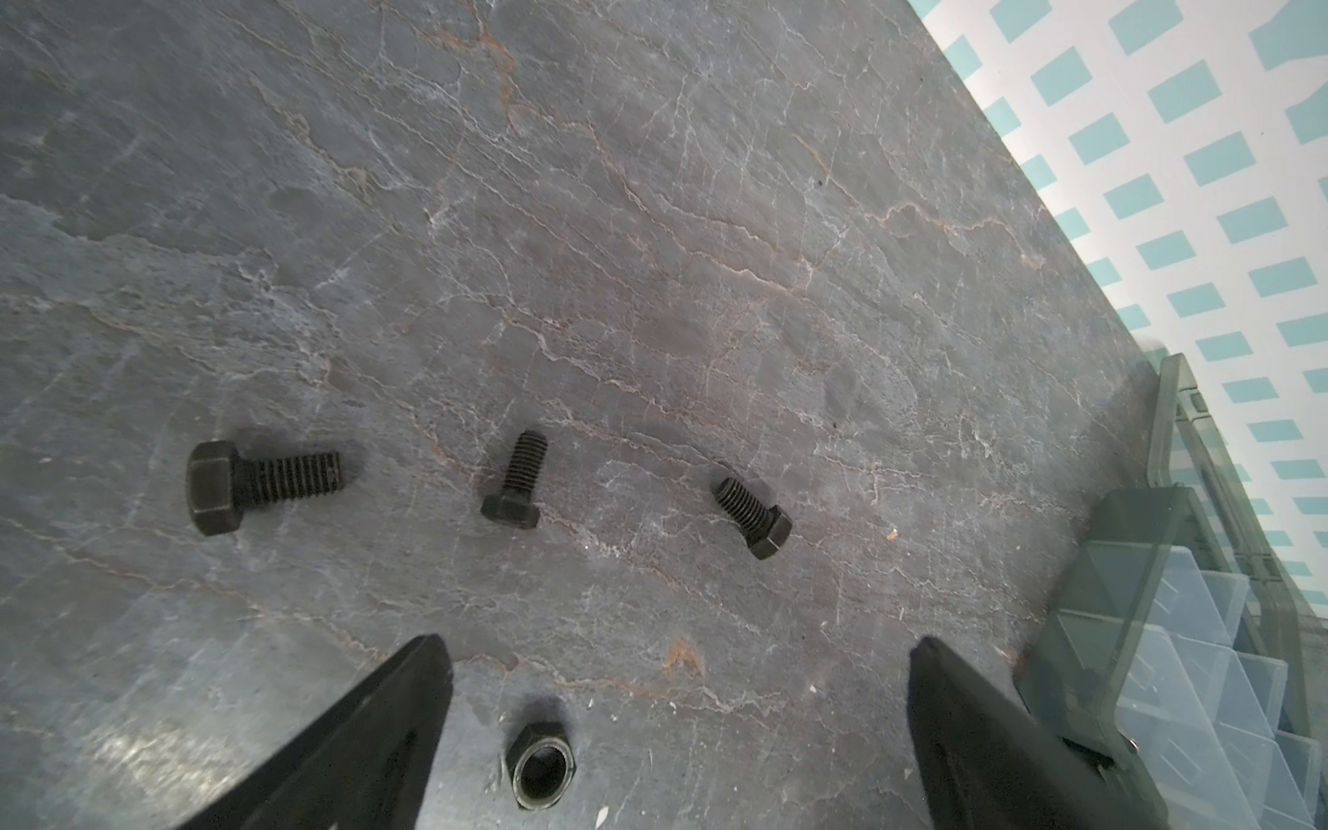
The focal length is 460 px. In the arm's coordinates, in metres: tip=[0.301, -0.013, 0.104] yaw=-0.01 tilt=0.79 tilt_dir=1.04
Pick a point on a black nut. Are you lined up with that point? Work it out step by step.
Black nut: pixel (537, 762)
Where the gripper would land if lowered straight down: (554, 589)
Offset right in the picture ≈ -0.003 m
Offset up in the picture ≈ -0.054 m
Picture right, in the arm's axes = (cos(yaw), sin(yaw)) = (cos(-0.01), sin(-0.01)) = (1.000, -0.010)
Picture up, in the arm's axes = (-sin(yaw), cos(yaw)) = (0.010, 1.000)
Move = offset right × picture right + offset up × picture up = -0.003 × (1.000, -0.010) + (-0.054) × (0.010, 1.000) = (-0.004, -0.054) m
New position = tip + move = (0.301, -0.013) + (-0.004, -0.054) = (0.297, -0.067) m
Length of the move = √((-0.004)² + (-0.054)²) = 0.054 m
Lined up (within 0.02 m)? 0.054 ≥ 0.02, so no
